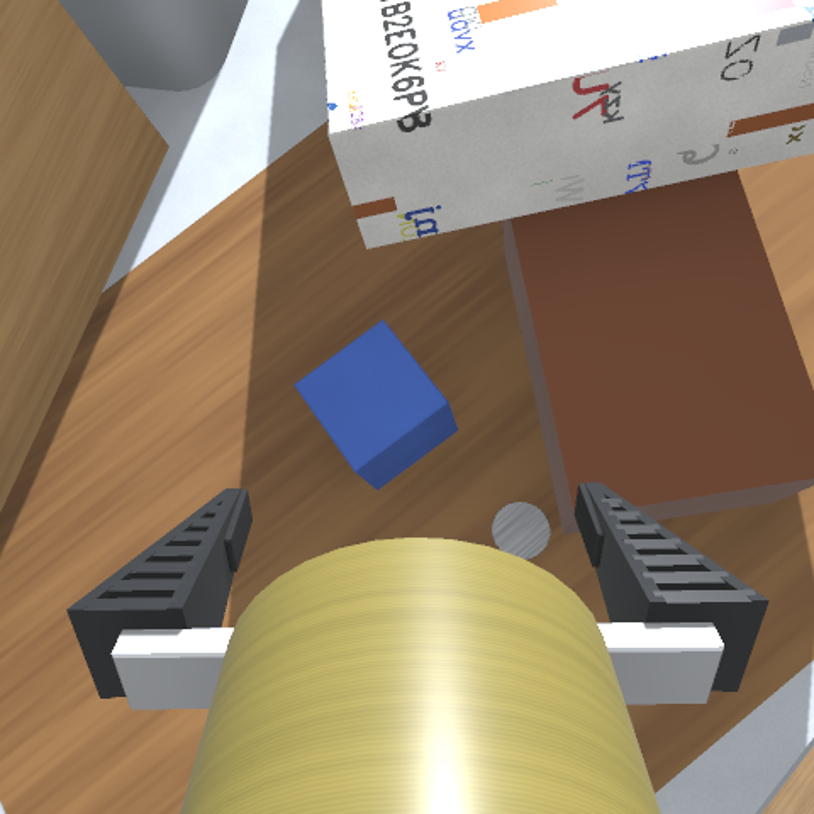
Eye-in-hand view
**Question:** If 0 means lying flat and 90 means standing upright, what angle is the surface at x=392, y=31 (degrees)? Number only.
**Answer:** 14

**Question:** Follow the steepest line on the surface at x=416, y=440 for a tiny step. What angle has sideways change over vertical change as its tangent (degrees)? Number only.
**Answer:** 0

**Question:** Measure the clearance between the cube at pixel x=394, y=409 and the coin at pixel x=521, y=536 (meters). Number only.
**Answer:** 0.031

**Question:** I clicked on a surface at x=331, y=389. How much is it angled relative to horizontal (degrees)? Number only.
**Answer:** 0

